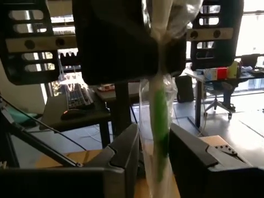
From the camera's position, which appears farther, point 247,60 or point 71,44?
point 247,60

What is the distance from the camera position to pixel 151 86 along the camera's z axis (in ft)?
0.288

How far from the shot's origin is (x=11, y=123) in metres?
0.505

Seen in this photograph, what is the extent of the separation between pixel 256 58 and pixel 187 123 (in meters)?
1.293

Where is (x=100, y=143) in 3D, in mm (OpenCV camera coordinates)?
(-415, 586, 2366)

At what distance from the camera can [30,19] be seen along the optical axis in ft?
0.414

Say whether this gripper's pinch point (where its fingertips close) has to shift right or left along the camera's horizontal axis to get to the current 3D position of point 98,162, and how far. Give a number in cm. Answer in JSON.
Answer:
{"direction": "left", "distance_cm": 2.6}

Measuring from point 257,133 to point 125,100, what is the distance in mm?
2469

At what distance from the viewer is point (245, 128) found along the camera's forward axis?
2.425 metres

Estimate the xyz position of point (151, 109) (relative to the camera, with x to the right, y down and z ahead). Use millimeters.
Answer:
(10, 5, 94)

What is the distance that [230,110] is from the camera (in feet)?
9.387

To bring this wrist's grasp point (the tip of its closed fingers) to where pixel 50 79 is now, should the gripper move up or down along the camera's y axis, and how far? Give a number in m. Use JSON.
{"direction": "up", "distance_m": 0.034}

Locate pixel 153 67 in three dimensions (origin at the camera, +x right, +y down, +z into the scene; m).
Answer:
(0.010, -0.014, 0.081)

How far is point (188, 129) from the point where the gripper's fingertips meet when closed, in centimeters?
257.9

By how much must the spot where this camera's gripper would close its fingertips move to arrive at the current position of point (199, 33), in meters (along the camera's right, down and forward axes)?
(0.041, -0.072, 0.034)

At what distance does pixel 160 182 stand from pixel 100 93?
994mm

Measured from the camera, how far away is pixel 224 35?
0.145 metres

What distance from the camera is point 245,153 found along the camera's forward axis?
193.4 centimetres

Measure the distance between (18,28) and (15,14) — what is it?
1.1 cm

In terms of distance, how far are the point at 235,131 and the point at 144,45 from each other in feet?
9.082

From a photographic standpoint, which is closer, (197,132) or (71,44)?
(71,44)

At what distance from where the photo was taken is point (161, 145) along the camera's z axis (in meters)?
0.098

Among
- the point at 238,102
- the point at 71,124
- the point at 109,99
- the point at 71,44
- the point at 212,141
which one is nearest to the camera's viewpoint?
the point at 71,44

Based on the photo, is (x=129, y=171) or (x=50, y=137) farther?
(x=50, y=137)

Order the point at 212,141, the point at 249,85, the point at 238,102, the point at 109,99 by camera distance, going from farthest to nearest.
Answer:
the point at 249,85, the point at 238,102, the point at 109,99, the point at 212,141

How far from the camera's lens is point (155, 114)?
9.4 cm

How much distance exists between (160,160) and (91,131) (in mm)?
2748
